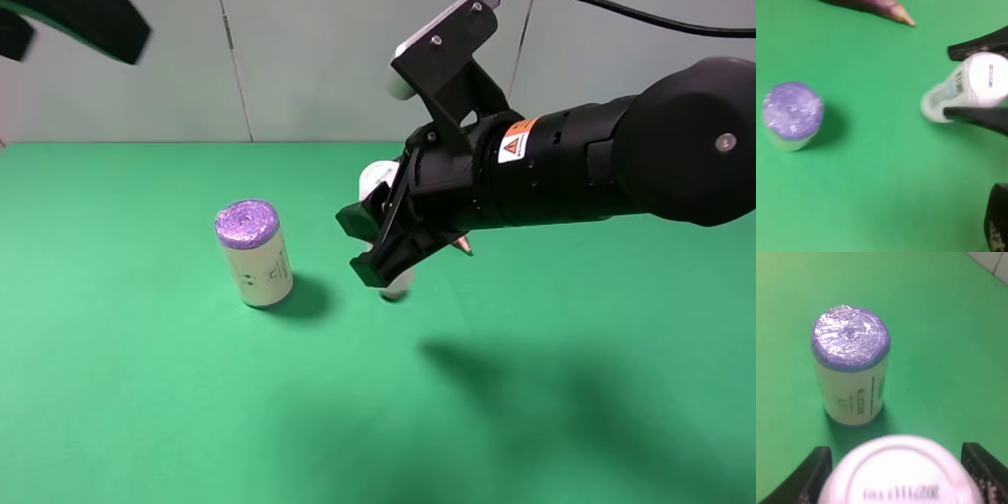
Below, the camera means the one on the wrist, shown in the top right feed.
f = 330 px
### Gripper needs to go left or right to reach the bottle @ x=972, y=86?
right

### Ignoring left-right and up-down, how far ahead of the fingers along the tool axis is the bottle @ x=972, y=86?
0.182 m

